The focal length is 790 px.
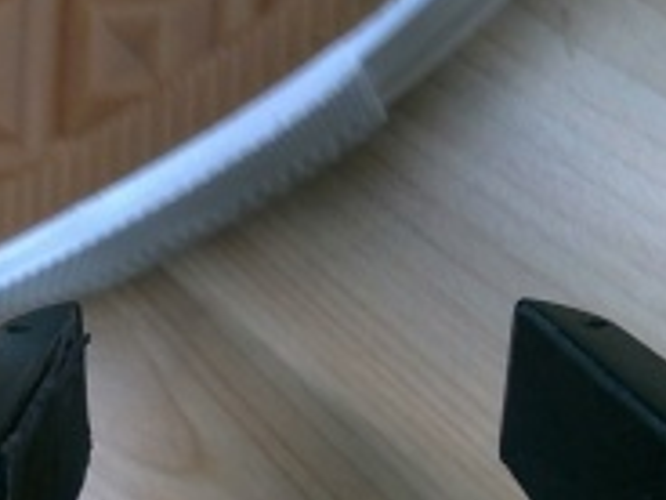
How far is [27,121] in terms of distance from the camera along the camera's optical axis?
90mm

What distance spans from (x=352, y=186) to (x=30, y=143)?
66 millimetres

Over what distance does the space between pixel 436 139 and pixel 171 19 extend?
6.8cm

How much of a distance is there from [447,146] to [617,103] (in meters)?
0.03

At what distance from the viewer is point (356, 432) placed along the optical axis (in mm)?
135

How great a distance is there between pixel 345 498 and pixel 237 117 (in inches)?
2.95

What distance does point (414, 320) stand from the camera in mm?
139

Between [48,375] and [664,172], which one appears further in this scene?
[664,172]

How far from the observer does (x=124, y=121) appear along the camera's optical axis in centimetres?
8.7

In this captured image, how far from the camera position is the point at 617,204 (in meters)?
0.14

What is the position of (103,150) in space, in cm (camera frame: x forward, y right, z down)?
(8.7, -2.6, -1.1)

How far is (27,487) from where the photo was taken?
0.07 meters

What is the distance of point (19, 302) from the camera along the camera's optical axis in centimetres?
8.9

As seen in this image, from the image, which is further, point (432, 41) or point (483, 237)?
point (483, 237)

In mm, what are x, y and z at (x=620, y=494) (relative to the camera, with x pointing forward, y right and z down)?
(79, 28, 24)

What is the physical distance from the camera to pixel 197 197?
0.09m

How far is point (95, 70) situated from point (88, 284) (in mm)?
24

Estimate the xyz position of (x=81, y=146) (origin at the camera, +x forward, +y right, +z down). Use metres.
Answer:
(0.088, -0.029, -0.012)

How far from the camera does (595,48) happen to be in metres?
0.15

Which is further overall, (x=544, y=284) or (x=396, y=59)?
(x=544, y=284)

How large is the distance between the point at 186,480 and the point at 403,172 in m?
0.07
